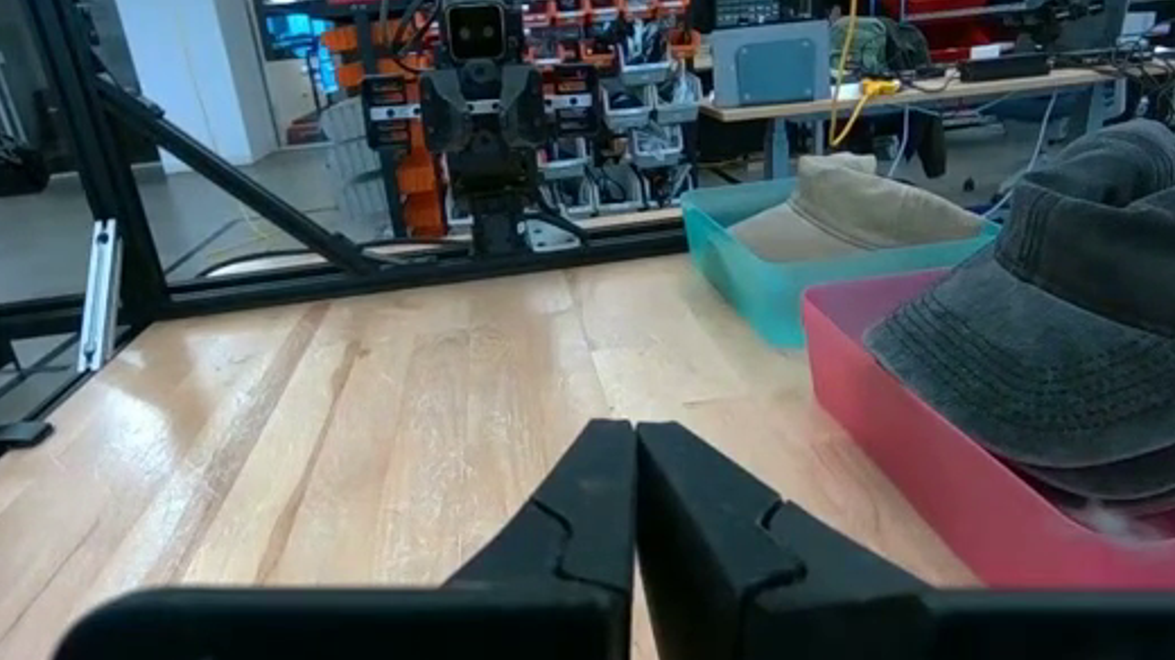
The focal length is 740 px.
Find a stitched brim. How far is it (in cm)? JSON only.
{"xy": [1076, 389], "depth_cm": 30.1}
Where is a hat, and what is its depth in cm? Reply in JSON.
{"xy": [1085, 344], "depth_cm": 30.3}
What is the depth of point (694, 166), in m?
2.260
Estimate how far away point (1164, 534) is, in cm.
31.5
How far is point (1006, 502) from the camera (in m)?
0.276
